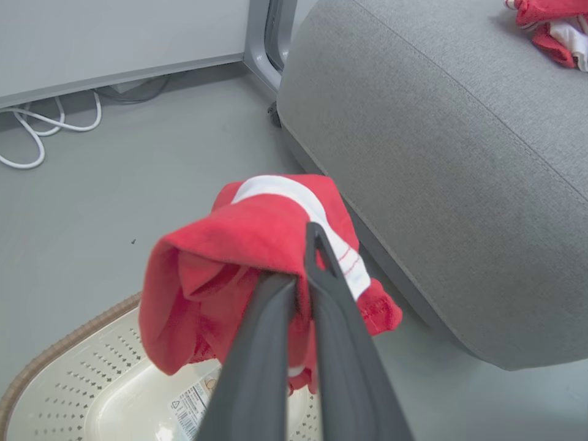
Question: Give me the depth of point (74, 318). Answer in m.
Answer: About 0.410 m.

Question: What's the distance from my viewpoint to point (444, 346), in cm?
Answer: It's 49.0 cm away.

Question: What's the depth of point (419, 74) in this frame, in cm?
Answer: Point (419, 74) sits about 31.1 cm away.

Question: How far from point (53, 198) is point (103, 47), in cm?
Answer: 26.9 cm

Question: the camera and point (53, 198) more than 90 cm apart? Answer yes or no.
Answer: no

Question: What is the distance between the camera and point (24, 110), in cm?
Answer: Around 53.8 cm.

